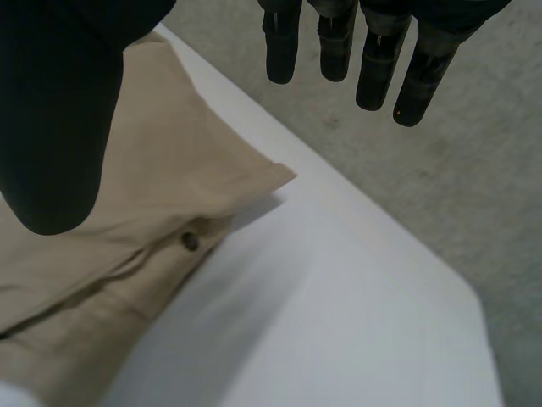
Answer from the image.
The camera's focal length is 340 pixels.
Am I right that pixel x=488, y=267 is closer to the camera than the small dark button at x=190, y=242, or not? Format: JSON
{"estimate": false}
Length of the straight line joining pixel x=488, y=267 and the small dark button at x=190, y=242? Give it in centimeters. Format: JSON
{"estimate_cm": 61}
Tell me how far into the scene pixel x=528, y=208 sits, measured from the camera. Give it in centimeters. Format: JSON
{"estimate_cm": 59}
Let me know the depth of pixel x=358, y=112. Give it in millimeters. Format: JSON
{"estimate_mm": 663}
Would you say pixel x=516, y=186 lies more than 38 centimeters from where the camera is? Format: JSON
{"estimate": true}
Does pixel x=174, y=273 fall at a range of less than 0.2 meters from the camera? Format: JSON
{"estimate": false}
